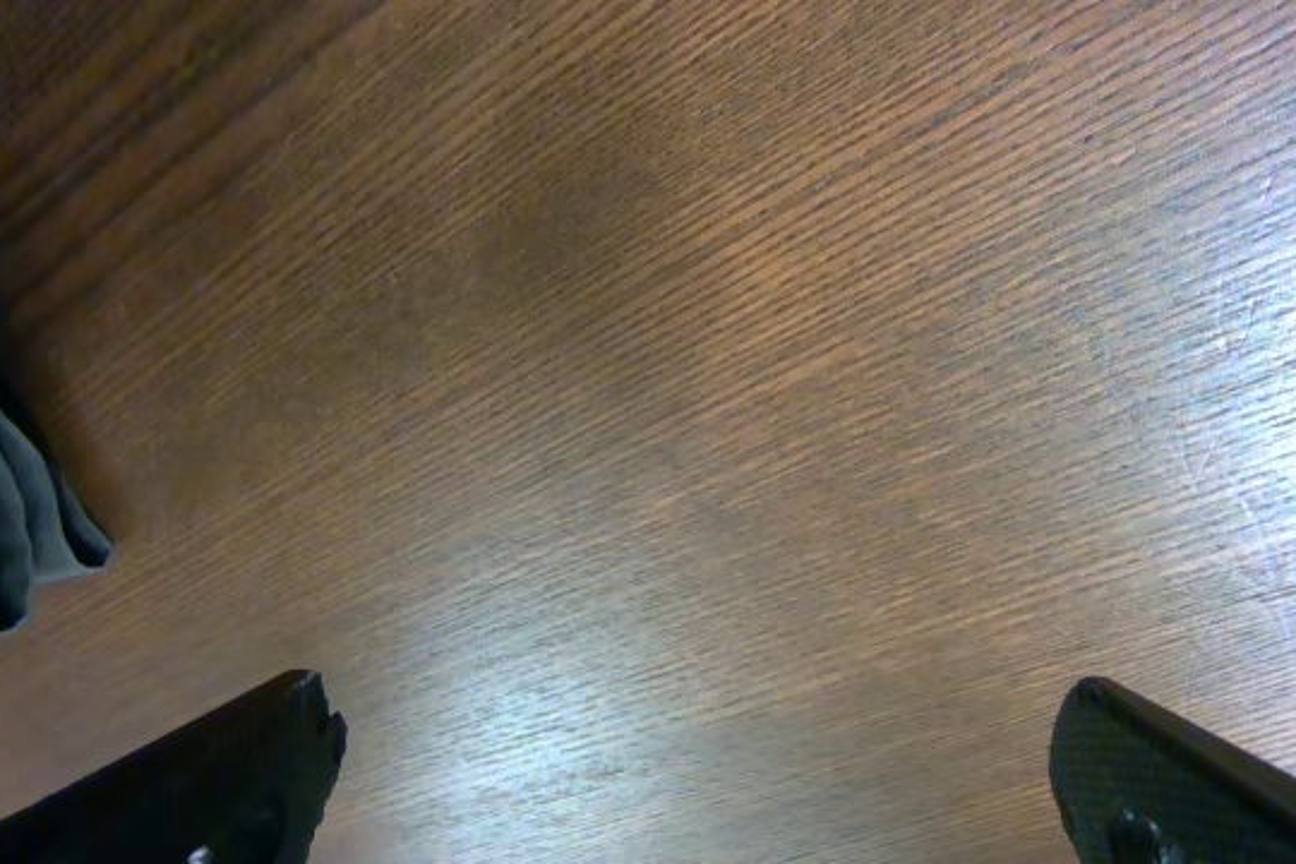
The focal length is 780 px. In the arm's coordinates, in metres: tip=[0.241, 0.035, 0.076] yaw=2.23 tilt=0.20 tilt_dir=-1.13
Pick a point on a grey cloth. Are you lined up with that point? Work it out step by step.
Grey cloth: at (20, 538)
Spot straight below the gripper: (773, 436)
Gap right in the picture ≈ -0.217 m
Gap up in the picture ≈ -0.047 m
Picture right, in the arm's axes = (cos(yaw), sin(yaw)) = (cos(2.23), sin(2.23)) = (-0.612, 0.790)
Picture up, in the arm's axes = (-sin(yaw), cos(yaw)) = (-0.790, -0.612)
Move = gap right × picture right + gap up × picture up = -0.217 × (-0.612, 0.790) + (-0.047) × (-0.790, -0.612) = (0.170, -0.143) m
Goal = tip + move = (0.241, 0.035) + (0.170, -0.143) = (0.411, -0.108) m
Length of the move = √(0.170² + (-0.143)²) = 0.222 m
Lined up (within 0.02 m)? 0.222 ≥ 0.02, so no
